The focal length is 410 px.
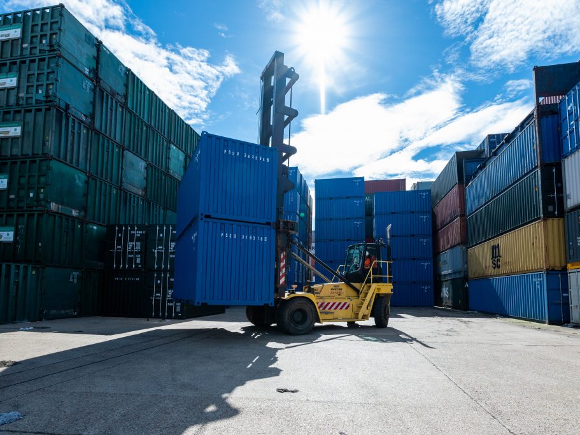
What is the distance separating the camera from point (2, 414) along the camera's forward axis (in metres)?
4.18

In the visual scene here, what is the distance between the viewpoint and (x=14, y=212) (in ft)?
49.2

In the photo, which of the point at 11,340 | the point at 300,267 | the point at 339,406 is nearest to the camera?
the point at 339,406

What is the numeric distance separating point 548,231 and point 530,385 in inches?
487

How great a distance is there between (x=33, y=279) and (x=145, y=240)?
175 inches

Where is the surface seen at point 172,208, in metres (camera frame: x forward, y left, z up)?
(24.27, 6.92, 0.52)

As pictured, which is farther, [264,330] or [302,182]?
[302,182]

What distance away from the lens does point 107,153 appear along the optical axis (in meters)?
18.3

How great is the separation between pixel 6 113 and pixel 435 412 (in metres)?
17.6

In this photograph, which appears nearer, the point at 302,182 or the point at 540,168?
the point at 540,168

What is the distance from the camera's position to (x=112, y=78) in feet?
61.2

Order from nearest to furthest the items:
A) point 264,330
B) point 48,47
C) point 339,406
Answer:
point 339,406
point 264,330
point 48,47

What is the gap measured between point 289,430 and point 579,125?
52.6ft

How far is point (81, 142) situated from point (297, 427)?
52.8ft

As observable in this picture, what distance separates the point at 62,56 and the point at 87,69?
1551 millimetres

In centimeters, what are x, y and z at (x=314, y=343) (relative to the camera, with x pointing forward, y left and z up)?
(1013, -62, -311)

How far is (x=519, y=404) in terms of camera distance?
4.80m

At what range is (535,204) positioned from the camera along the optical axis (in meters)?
16.7

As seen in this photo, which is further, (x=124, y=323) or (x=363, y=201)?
(x=363, y=201)

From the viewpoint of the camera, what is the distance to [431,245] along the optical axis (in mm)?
31294

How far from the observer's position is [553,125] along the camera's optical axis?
16375 mm

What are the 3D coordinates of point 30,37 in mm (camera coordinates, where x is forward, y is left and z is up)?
(15822, 9882, 6875)

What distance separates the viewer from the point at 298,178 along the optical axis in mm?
32369
